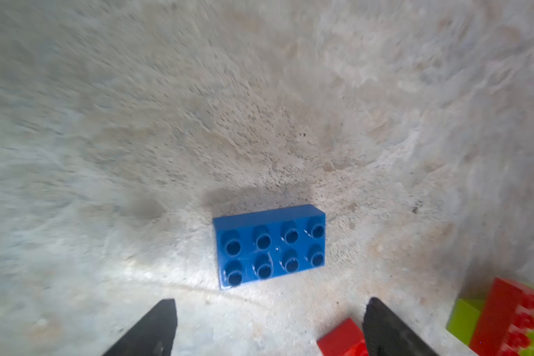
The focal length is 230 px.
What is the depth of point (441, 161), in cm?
17.1
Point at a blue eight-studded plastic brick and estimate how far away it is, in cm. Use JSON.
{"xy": [271, 247], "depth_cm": 12.0}
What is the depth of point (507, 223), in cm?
20.8
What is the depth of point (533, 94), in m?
0.189
